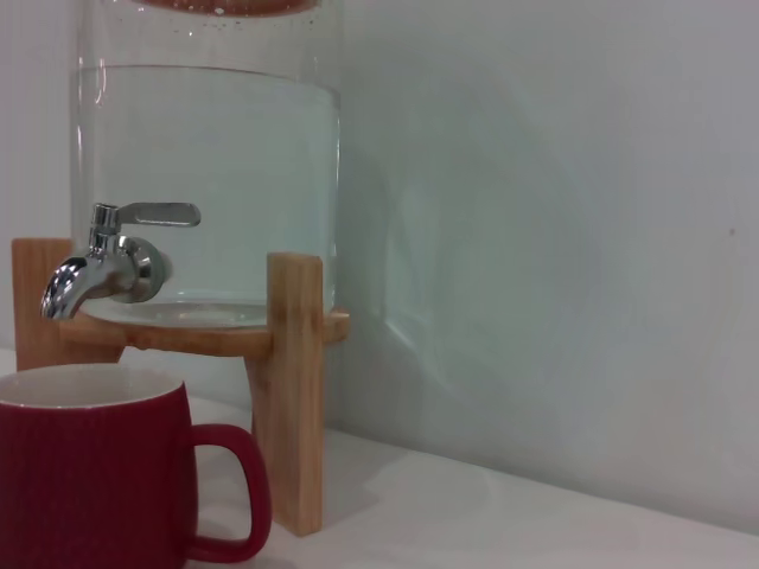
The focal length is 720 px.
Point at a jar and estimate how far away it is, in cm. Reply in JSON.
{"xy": [209, 101], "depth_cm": 36.6}
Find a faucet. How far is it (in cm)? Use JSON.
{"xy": [122, 267], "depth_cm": 35.0}
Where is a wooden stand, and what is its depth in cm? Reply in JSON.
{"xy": [282, 352], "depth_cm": 36.9}
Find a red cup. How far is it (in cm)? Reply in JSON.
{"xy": [99, 439], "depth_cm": 27.9}
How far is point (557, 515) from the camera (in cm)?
41.7
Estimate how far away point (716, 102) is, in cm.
38.5
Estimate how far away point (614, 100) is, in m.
0.415
